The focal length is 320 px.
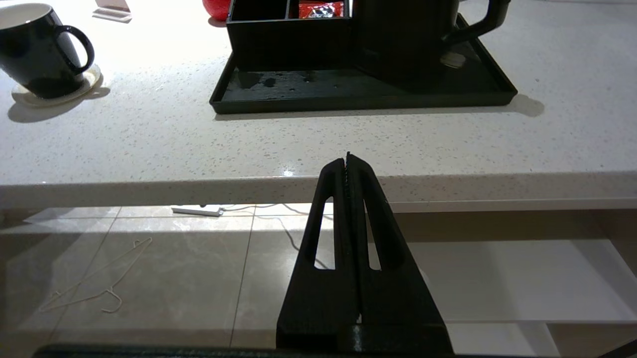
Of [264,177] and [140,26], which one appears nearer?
[264,177]

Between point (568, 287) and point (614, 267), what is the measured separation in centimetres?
8.9

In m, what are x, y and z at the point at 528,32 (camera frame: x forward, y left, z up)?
(0.484, -0.323, 0.225)

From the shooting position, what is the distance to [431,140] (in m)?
0.322

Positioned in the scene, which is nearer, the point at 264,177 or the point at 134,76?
the point at 264,177

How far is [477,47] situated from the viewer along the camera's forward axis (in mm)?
418

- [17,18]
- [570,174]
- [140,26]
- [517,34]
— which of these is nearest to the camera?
[570,174]

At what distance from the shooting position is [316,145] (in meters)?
0.330

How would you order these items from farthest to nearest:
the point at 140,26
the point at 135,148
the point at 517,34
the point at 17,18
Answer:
1. the point at 140,26
2. the point at 517,34
3. the point at 17,18
4. the point at 135,148

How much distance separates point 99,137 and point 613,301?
0.730m

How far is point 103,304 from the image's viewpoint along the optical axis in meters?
0.878

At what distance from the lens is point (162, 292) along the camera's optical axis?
974 millimetres

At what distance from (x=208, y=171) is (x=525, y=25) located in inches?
20.98

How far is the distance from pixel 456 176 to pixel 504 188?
0.051m

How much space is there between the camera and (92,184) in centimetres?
31.4

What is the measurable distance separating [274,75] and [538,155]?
0.316 m

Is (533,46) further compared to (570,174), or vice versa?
(533,46)

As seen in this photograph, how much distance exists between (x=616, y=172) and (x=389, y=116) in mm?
211

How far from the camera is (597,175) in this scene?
28.5cm

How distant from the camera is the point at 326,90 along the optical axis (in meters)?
0.392

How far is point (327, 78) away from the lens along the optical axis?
410 millimetres

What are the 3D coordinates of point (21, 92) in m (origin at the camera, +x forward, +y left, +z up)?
(0.442, 0.406, 0.120)

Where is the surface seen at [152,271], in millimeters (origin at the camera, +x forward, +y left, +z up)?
(994, 509, -285)
